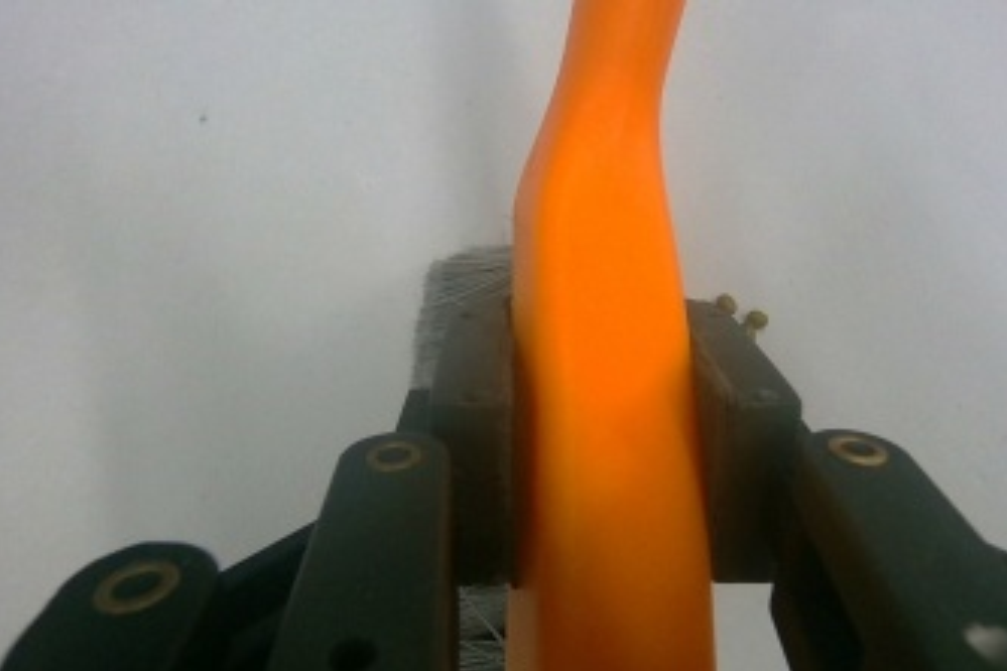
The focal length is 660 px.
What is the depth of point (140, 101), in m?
0.16
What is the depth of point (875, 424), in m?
0.15
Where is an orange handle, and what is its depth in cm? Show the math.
Position in the image: (609, 454)
Edge pixels: (515, 362), (690, 362)
Size in pixels = 690 - 515 = 175 px
True size: about 2.4 cm
Distance from the camera = focal length * true size / size in pixels = 660 * 2.4 / 175 = 9.1 cm
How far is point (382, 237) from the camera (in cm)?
15.6
